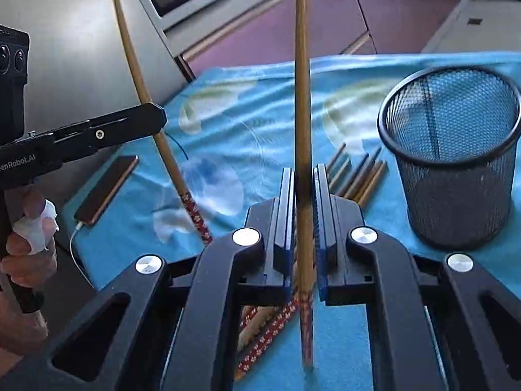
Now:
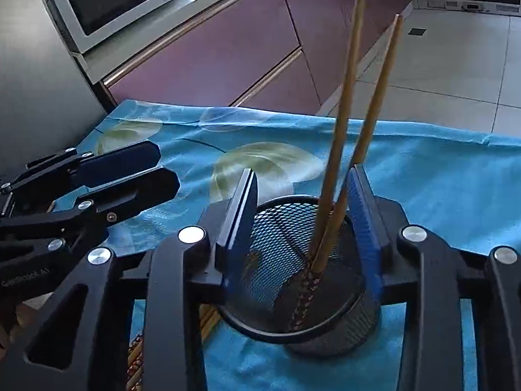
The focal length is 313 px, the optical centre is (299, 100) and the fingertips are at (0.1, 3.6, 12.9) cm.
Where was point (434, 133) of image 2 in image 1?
out of view
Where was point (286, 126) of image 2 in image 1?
[391, 64]
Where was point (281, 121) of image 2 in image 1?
[385, 61]
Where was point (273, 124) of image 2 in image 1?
[379, 64]
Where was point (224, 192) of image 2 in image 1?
[337, 121]
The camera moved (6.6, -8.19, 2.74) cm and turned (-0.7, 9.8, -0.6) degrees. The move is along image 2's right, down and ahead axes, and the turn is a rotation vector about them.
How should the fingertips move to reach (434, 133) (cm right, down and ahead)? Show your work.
In image 1: out of view, so can't triangulate
Estimated depth ≈ 29.9 cm
Right of the camera ≈ 13.9 cm
Down from the camera ≈ 3.4 cm
From the fingertips = (right, down, depth) − fingertips = (13.9, 3.4, 29.9) − (0.1, 3.6, 12.9) = (13.8, -0.2, 17.0) cm
Between the fingers? no
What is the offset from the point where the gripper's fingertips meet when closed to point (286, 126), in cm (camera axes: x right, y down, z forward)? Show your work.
In image 1: (391, 64)
Lens distortion: small
With the camera's turn undone = (391, 64) rotated by (0.7, -9.8, 0.6) degrees = (336, 62)
Parallax in y = 62 − 126 = -64 px
Pixels from centre = 62 − 100 = -38 px
Depth = (focal length × move down − pixels from centre × move ahead) / parallax = (313 × (-8.19) − (-38) × 2.74) / (-64) = (-2563.47 − (-104.12)) / (-64) = -2459.35 / (-64) = 38.4 cm
Right of the camera = (x − centre x) × depth / focal length = (286 − 299) × 38.4 / 313 = -1.6 cm
Down from the camera = (y − centre y) × depth / focal length = (126 − 100) × 38.4 / 313 = 3.2 cm
From the fingertips = (right, down, depth) − fingertips = (-1.6, 3.2, 38.4) − (0.1, 3.6, 12.9) = (-1.7, -0.4, 25.5) cm
Between the fingers? no
